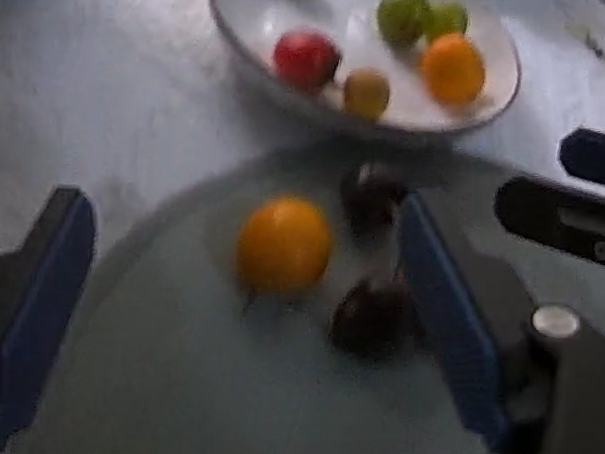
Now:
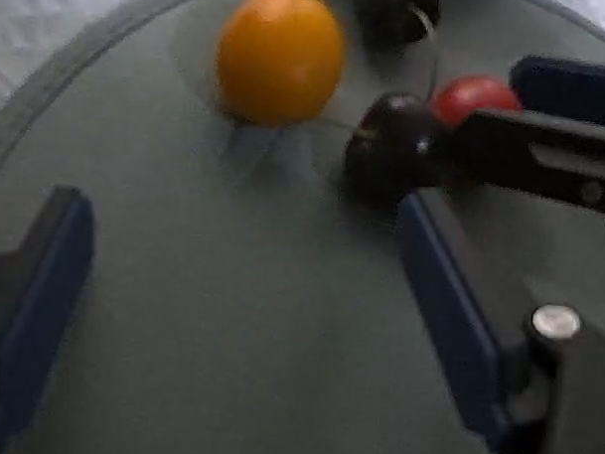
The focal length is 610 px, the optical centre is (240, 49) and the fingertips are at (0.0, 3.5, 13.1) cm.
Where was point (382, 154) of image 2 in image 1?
[365, 314]
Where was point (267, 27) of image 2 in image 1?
[274, 225]
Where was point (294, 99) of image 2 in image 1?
[294, 282]
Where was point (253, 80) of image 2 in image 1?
[262, 264]
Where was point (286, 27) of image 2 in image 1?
[288, 225]
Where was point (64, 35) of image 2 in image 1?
[117, 230]
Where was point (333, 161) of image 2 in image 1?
[325, 320]
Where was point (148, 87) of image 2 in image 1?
[183, 271]
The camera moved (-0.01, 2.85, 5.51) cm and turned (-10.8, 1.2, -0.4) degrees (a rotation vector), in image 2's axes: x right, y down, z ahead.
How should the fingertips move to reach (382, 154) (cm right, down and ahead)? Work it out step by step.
Match in image 1: (365, 314)
Lens distortion: too large to triangulate
Estimated depth ~ 14.0 cm
Right of the camera ~ 3.4 cm
Down from the camera ~ 2.5 cm
Offset = (right, down, depth) - fingertips = (3.4, 2.5, 14.0) - (0.0, 3.5, 13.1) = (3.4, -1.0, 0.9) cm
If I closed now, would that point be between the fingertips? maybe
